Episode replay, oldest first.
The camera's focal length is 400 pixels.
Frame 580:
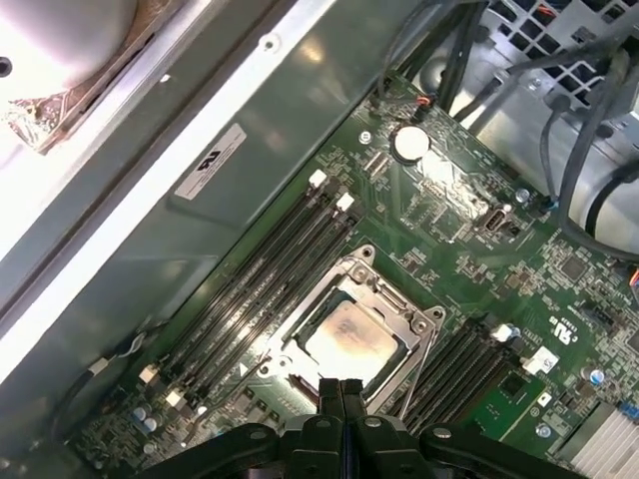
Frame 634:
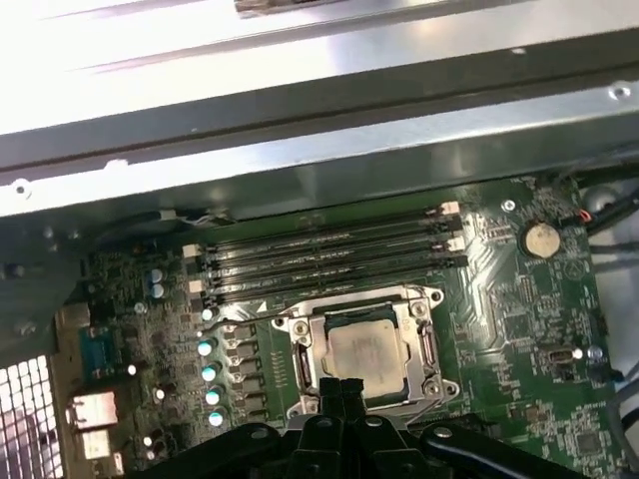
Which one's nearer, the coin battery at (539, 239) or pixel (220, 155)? pixel (220, 155)
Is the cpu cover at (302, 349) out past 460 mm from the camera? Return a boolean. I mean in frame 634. false
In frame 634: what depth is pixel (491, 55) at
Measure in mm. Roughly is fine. 88 mm
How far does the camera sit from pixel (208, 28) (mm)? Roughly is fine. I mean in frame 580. 91 mm
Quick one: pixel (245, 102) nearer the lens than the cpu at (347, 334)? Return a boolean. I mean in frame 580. true
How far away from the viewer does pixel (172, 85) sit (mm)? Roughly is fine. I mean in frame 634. 267 mm
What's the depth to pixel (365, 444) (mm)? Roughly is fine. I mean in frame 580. 102 mm
